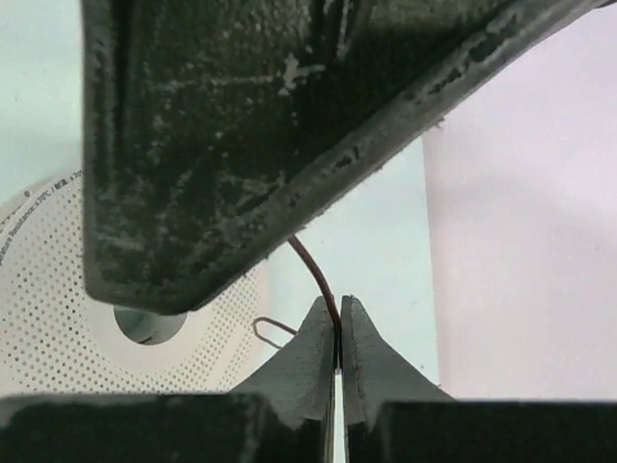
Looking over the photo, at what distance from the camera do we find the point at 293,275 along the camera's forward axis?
20.57 inches

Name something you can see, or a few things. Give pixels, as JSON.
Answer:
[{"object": "cables", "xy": [316, 273]}]

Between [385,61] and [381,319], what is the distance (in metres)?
0.599

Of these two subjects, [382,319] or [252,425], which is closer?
[252,425]

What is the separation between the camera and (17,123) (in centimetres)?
34.9

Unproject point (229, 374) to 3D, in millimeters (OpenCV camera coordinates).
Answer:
(-60, 108, 377)

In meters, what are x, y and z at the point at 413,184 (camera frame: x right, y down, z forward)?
(0.149, -0.068, 0.701)

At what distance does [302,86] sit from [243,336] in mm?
355

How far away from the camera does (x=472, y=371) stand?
713 millimetres

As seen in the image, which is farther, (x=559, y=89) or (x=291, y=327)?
(x=559, y=89)

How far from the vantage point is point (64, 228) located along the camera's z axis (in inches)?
11.89

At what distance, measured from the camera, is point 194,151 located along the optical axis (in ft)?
0.174

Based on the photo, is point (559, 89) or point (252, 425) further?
point (559, 89)

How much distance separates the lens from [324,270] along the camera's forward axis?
0.556 m

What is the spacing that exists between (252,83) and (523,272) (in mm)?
675

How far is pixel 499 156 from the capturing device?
0.667 metres

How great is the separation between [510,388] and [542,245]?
20.8cm

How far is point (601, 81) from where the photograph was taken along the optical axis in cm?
57.3
